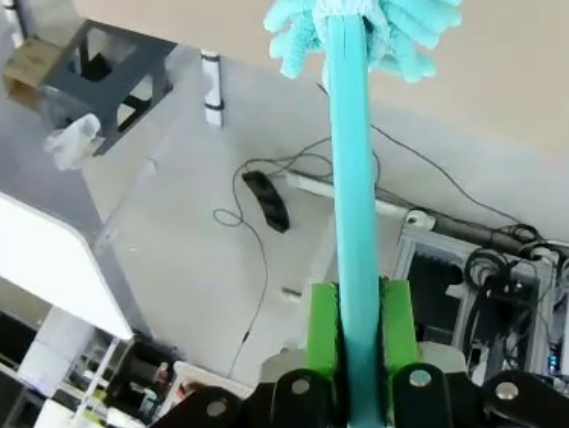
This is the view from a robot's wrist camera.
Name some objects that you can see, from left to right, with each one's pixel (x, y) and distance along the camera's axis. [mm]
cardboard box: [29, 66]; 1988 mm
clear plastic bag: [69, 148]; 1596 mm
gray plastic step stool: [102, 84]; 1671 mm

